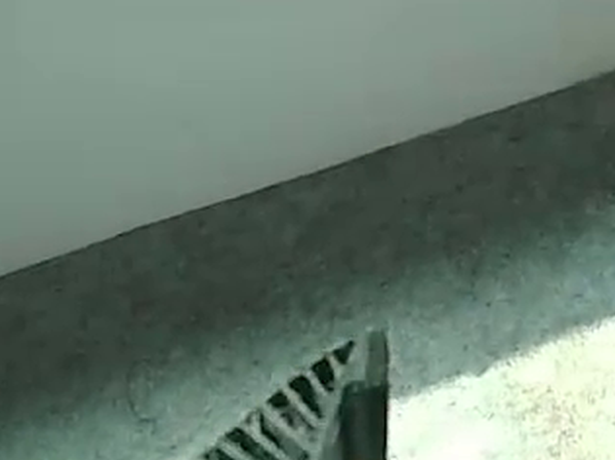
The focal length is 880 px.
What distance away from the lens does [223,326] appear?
1.465 feet

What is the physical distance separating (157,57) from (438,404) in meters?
0.200

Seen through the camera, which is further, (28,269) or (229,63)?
(28,269)

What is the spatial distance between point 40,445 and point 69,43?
0.608 ft

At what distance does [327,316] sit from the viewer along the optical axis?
1.425 ft

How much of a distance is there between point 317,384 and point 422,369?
0.296 meters

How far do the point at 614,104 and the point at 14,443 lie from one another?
1.120 ft

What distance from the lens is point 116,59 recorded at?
0.402 meters

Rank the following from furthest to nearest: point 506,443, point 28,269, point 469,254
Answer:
point 28,269
point 469,254
point 506,443

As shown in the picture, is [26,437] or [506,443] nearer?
[506,443]

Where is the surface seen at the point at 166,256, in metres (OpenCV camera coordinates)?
(-0.072, 0.013, 0.477)

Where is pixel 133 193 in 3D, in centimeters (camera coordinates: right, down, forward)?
(-8.8, -1.9, 47.2)

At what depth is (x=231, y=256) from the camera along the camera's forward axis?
1.534 ft

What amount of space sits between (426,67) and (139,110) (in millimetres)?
140

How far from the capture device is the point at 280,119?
0.449 meters

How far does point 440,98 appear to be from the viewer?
1.512 feet

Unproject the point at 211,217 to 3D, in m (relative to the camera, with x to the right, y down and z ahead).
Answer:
(-0.050, -0.007, 0.485)

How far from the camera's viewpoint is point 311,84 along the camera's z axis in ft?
1.429

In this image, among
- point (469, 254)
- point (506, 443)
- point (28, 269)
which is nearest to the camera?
point (506, 443)

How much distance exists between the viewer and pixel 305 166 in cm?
48.1

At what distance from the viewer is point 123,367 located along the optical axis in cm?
44.8

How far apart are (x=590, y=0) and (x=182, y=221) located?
0.244m
